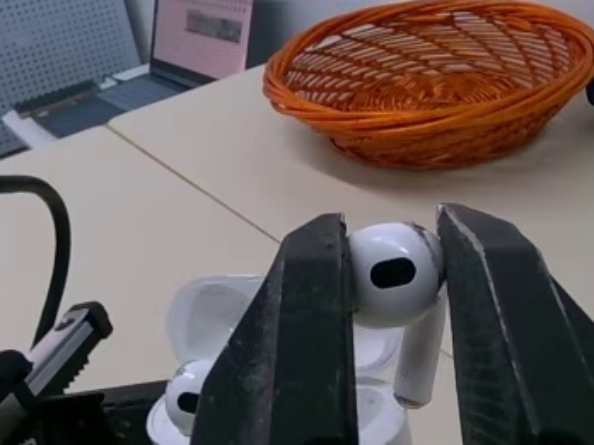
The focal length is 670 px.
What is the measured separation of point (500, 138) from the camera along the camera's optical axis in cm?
50.5

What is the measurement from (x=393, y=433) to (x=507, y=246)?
59 millimetres

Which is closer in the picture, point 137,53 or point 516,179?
point 516,179

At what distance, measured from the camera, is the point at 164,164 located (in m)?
0.61

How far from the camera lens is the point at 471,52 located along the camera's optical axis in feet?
2.12

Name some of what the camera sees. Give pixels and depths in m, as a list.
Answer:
- held earbud [391, 271]: 0.097 m

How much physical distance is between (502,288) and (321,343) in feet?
0.07

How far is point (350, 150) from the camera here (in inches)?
22.30

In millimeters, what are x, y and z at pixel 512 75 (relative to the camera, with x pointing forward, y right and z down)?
(611, 205, -139)

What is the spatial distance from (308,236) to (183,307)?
0.269ft

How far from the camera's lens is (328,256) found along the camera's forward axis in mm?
81

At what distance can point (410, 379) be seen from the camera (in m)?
0.11

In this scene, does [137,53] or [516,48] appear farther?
[137,53]

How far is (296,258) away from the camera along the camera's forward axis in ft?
0.27

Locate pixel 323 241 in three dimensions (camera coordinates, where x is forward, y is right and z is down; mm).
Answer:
(85, 3, 2)

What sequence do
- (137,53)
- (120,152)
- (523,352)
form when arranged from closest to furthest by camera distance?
1. (523,352)
2. (120,152)
3. (137,53)

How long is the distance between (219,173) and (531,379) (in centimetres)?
52.8

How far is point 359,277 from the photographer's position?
97mm
